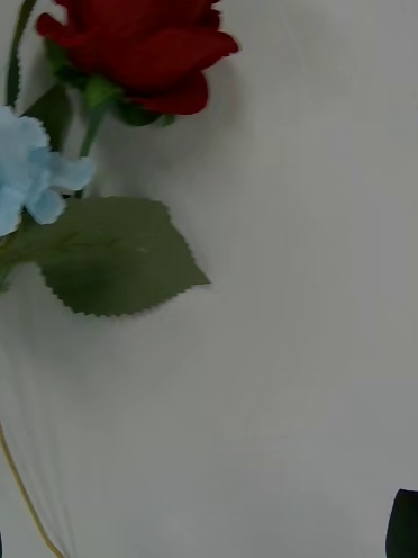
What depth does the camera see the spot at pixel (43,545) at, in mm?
267 millimetres from the camera.
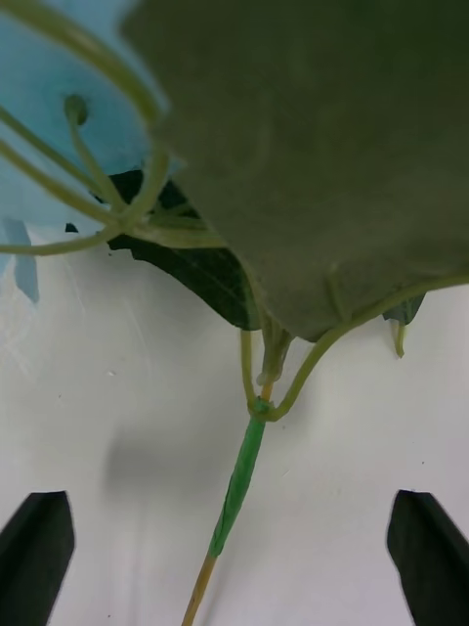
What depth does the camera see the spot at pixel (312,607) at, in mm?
142 millimetres from the camera.
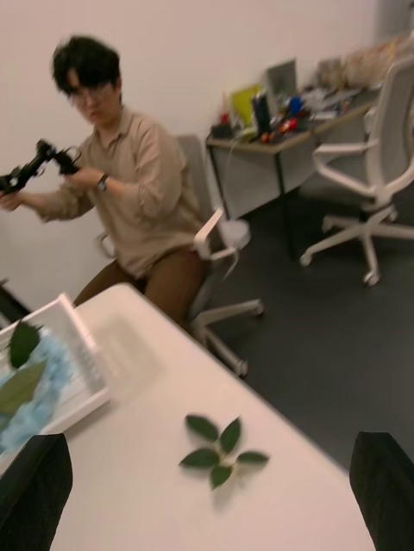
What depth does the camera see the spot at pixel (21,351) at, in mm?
660 millimetres from the camera.
